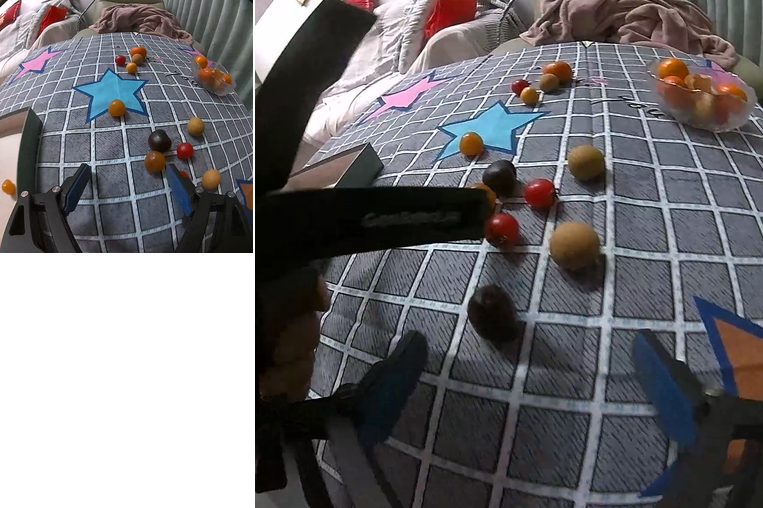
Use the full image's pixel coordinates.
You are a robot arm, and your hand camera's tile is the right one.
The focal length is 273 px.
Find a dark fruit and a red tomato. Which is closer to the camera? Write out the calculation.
Dark fruit: pixel (493, 318), depth ~ 12.5 cm
Red tomato: pixel (501, 228), depth ~ 15.6 cm
Comparison: 12.5 < 15.6
Answer: dark fruit
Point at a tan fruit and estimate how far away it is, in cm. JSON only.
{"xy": [575, 244], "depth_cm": 13.7}
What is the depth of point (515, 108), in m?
0.286
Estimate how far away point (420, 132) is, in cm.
29.6
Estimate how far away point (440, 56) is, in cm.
74.4
